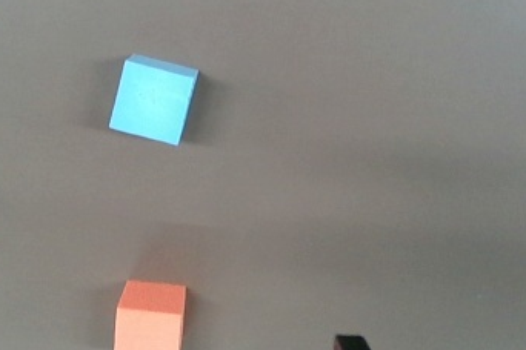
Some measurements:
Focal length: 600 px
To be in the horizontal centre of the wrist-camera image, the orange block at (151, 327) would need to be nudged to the right.
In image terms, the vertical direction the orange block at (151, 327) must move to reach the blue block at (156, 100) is up.
